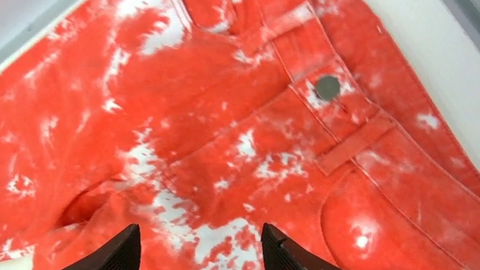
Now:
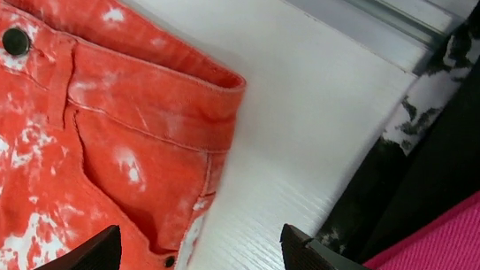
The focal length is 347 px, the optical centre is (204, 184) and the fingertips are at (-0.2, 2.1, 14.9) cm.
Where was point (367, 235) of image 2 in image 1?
out of view
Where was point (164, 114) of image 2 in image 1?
[446, 223]
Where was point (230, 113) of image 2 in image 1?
out of view
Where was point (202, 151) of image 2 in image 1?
[467, 269]
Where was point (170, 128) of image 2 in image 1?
[445, 236]
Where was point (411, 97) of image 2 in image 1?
out of view
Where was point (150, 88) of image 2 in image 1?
[443, 195]
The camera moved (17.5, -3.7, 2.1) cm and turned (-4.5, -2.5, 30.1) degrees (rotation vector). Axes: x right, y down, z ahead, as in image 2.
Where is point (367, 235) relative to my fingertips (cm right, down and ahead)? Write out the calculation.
Same point in image 1: out of view, so can't triangulate
Depth ≈ 17.2 cm
Right of the camera = (x - centre x) × depth / focal length = (367 - 204) × 17.2 / 347 = 8.1 cm
Down from the camera = (y - centre y) × depth / focal length = (235 - 184) × 17.2 / 347 = 2.5 cm
From the fingertips = (right, down, depth) - fingertips = (8.1, 2.5, 17.2) - (-0.2, 2.1, 14.9) = (8.3, 0.4, 2.3) cm
Between the fingers? no
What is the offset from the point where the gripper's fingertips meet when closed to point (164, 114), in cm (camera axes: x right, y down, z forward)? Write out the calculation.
Same point in image 1: (446, 223)
Lens distortion: small
Without the rotation = (446, 223) rotated by (4.5, 2.5, -30.1) degrees = (450, 62)
Disparity in x = 450 - 164 = 286 px
Pixels from centre = 450 - 204 = 246 px
Depth = (focal length × move right - pixels from centre × move ahead) / disparity = (347 × 17.5 - 246 × 2.1) / 286 = (6072.5 - 516.6) / 286 = 5555.9 / 286 = 19.4 cm
Right of the camera = (x - centre x) × depth / focal length = (164 - 204) × 19.4 / 347 = -2.2 cm
Down from the camera = (y - centre y) × depth / focal length = (114 - 184) × 19.4 / 347 = -3.9 cm
From the fingertips = (right, down, depth) - fingertips = (-2.2, -3.9, 19.4) - (-0.2, 2.1, 14.9) = (-2.0, -6.0, 4.5) cm
Between the fingers? no
